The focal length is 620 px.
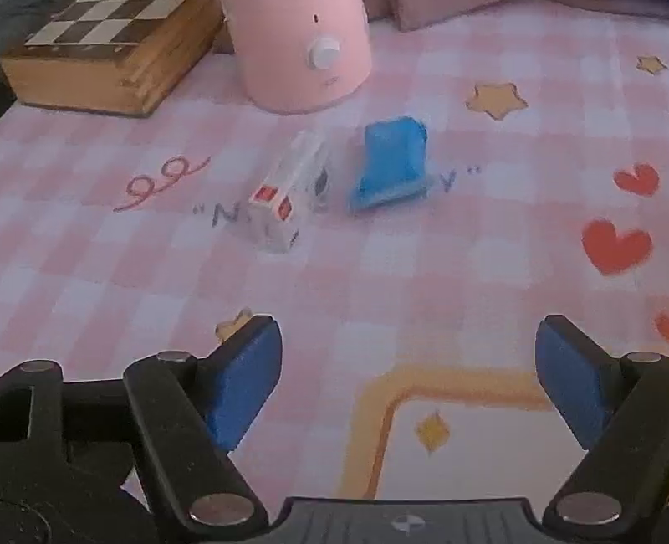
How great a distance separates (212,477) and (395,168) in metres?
0.266

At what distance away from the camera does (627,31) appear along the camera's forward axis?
384 mm

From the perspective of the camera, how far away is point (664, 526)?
0.052 metres

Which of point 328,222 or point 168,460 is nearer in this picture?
point 168,460

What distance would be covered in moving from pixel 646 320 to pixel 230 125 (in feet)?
0.897

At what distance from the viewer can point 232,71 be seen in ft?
1.417

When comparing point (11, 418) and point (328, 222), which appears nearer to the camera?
point (11, 418)

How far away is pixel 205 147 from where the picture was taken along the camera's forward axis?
1.256 feet

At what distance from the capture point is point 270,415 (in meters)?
0.263

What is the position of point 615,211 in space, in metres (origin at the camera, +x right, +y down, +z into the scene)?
(0.141, -0.028, 0.292)

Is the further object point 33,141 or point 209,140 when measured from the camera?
point 33,141

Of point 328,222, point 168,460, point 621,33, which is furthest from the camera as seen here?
point 621,33

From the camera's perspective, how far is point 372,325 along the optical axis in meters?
0.282

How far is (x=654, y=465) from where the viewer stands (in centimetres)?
6.3

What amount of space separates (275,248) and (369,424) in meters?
0.109

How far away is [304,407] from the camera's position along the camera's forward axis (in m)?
0.262

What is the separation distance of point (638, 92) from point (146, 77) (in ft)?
1.067

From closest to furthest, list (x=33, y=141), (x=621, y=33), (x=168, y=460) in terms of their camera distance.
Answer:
(x=168, y=460) < (x=621, y=33) < (x=33, y=141)

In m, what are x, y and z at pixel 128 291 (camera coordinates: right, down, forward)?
(-0.109, 0.013, 0.321)

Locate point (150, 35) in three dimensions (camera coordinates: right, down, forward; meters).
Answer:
(-0.129, -0.156, 0.392)

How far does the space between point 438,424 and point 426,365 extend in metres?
0.028

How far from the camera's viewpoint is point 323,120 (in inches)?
14.90

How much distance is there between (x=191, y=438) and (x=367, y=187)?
0.255m
